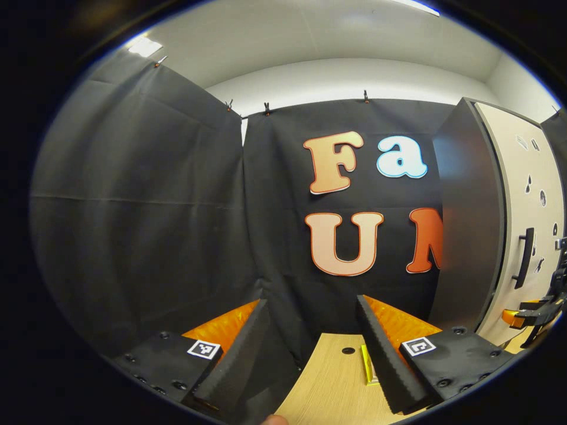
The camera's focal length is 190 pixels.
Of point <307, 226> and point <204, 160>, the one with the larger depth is point <307, 226>.
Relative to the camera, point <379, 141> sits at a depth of 0.75m.
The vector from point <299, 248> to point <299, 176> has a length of 0.39m.
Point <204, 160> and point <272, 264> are 0.62m apart.
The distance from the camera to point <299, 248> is 0.89m.
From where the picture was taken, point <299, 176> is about 0.89m away.
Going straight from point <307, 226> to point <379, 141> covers 0.58m.
